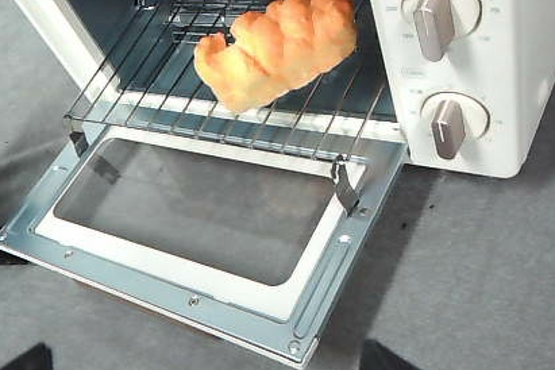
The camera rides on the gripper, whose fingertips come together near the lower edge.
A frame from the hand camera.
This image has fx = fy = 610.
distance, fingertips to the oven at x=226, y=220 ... 351mm.
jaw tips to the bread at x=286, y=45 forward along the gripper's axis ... 291mm.
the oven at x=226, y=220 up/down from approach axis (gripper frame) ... 103mm down.
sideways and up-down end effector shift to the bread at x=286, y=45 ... 53mm right, 33mm up.
